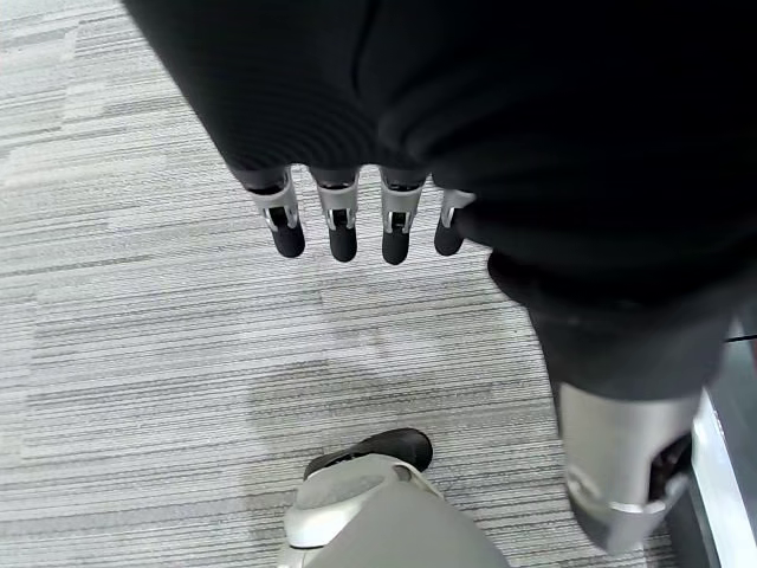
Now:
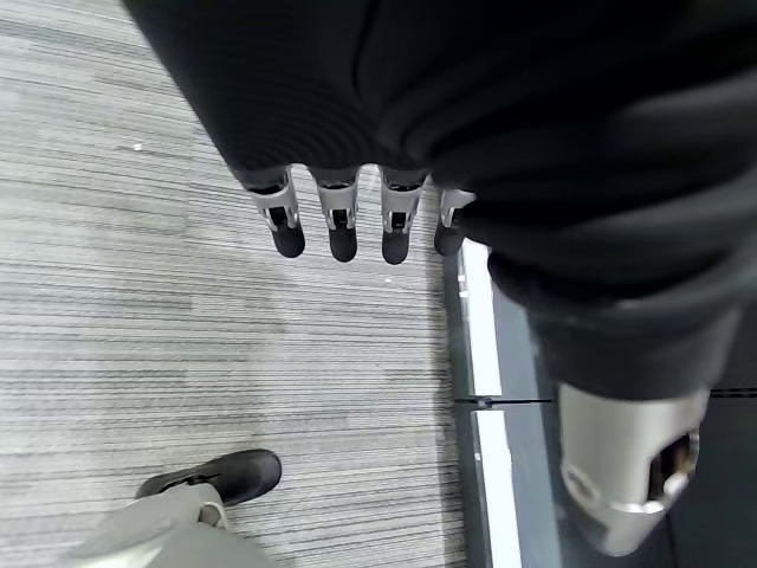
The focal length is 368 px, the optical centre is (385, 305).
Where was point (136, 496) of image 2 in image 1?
[305, 474]
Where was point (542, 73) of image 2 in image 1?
on the gripper
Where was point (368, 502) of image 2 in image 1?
[533, 480]
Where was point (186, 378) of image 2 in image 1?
[328, 365]
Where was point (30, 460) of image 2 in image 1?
[218, 449]
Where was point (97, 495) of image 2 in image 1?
[273, 476]
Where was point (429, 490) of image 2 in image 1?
hidden
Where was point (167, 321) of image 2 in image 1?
[305, 316]
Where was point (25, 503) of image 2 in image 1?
[219, 487]
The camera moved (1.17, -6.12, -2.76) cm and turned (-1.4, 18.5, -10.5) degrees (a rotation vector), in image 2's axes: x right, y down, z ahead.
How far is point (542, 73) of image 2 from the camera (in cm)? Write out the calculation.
Same point in image 1: it moves with the camera, so can't triangulate
Depth ~ 4.6 cm
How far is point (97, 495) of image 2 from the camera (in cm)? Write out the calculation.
Same point in image 1: (273, 476)
Lens distortion: small
With the camera's turn undone = (273, 476) rotated by (1.4, -18.5, 10.5) degrees = (89, 457)
Shift in y = 457 - 495 = -38 px
Pixels from centre = 457 - 305 = 152 px
Depth = (focal length * move down - pixels from centre * move ahead) / shift = (368 * (-6.12) - 152 * (-2.76)) / (-38) = (-2252.16 - (-419.52)) / (-38) = -1832.64 / (-38) = 48.2 cm
